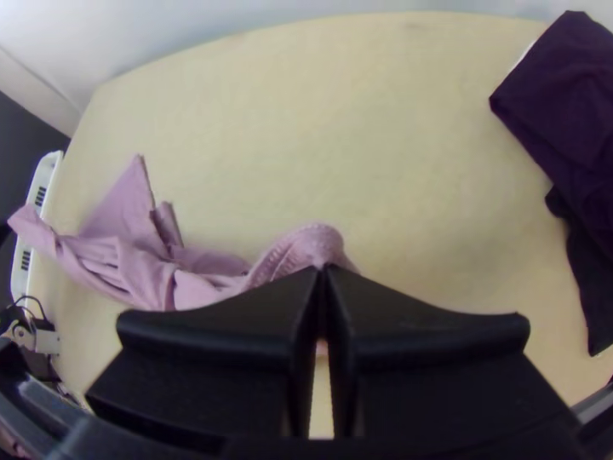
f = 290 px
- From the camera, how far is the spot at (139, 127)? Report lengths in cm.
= 46
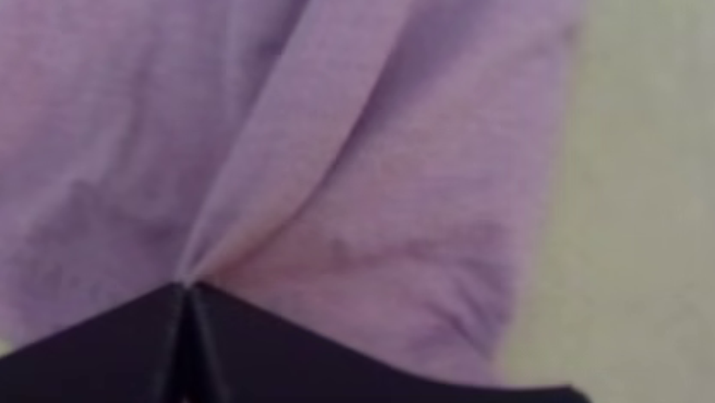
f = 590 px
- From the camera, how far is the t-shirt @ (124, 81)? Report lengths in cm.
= 15
